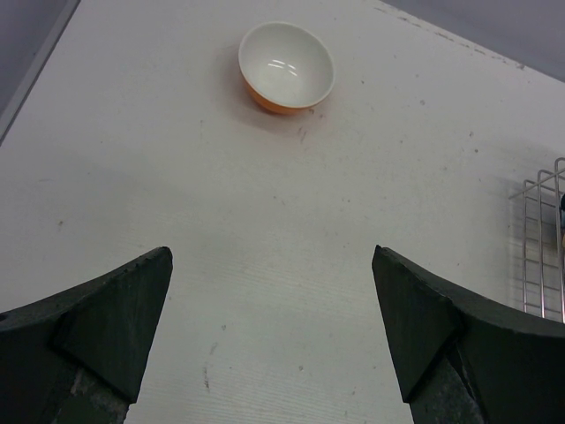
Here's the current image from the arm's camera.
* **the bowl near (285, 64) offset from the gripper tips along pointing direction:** 37 cm
